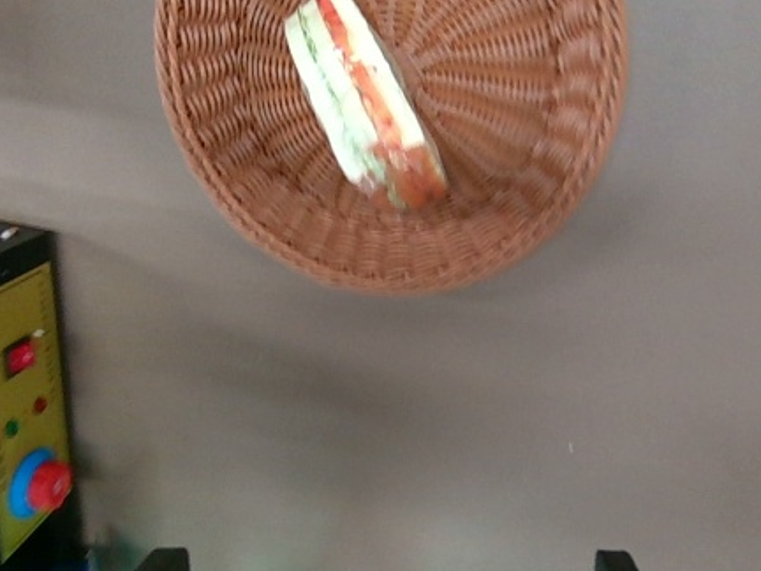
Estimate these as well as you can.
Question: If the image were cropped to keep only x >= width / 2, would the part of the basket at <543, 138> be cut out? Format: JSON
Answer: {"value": "no"}

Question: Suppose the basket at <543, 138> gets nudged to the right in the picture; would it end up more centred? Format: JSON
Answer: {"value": "no"}

